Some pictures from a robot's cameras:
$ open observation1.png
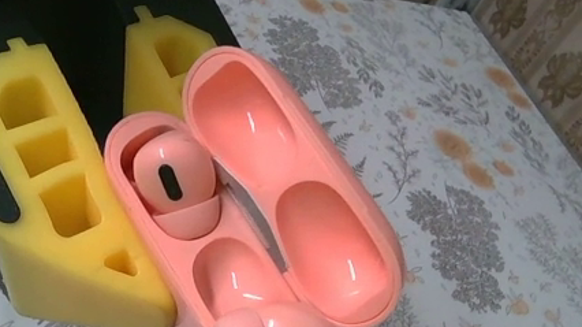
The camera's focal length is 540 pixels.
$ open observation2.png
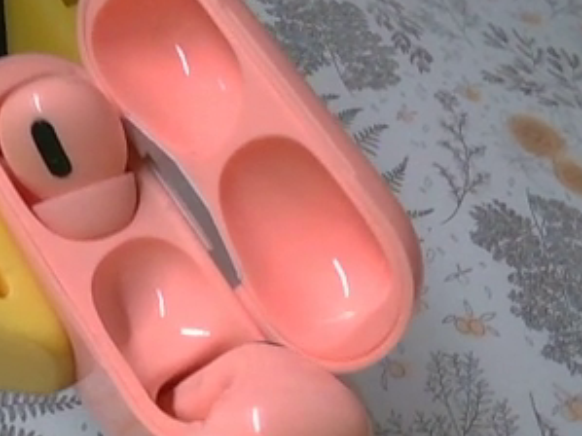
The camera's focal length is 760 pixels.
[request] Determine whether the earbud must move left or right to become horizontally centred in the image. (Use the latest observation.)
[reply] Right.
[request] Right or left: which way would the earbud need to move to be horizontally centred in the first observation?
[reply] Right.
